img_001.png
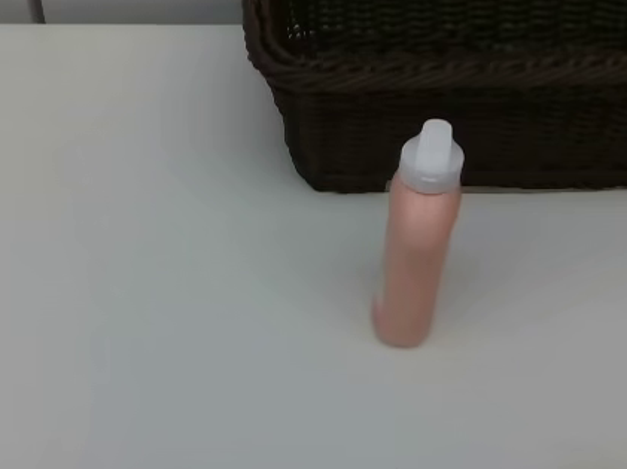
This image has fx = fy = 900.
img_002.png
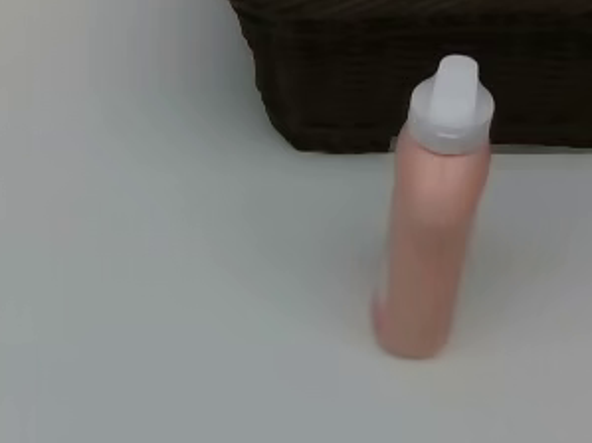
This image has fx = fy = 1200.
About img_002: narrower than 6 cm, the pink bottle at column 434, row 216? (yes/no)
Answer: yes
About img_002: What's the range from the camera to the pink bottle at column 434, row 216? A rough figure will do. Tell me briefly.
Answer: About 41 cm.
